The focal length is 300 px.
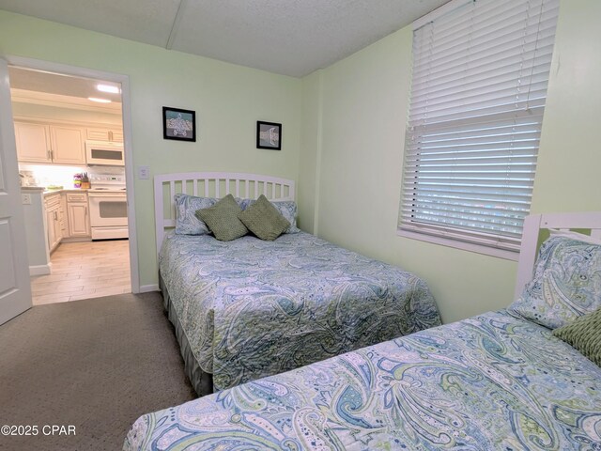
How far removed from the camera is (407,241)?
228 cm

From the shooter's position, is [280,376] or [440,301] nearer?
[280,376]

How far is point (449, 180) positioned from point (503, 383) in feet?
4.79

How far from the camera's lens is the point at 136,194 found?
287 cm

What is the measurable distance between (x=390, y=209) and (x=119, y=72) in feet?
8.82

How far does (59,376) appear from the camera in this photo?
173cm

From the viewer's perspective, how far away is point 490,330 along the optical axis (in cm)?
110

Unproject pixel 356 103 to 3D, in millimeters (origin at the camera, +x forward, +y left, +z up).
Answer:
(2699, -510, 1109)

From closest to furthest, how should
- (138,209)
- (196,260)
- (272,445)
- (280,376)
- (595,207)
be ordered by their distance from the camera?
(272,445)
(280,376)
(595,207)
(196,260)
(138,209)

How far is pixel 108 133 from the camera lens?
539 cm

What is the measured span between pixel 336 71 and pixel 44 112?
4.94m

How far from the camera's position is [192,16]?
221cm

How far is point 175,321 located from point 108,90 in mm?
3166

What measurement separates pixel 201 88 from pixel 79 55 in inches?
39.8

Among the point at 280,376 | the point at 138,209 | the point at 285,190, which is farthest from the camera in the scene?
the point at 285,190

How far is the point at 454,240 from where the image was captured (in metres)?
1.95

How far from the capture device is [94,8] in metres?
2.18

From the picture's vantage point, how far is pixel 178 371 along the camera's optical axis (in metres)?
1.83

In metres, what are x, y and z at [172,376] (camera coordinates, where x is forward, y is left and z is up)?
(1.78, 0.77, -0.91)

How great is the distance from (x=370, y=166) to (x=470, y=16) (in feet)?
3.83

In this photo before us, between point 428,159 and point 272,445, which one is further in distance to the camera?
point 428,159

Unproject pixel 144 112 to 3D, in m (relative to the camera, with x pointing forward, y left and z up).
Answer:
(2.80, 1.48, 1.07)
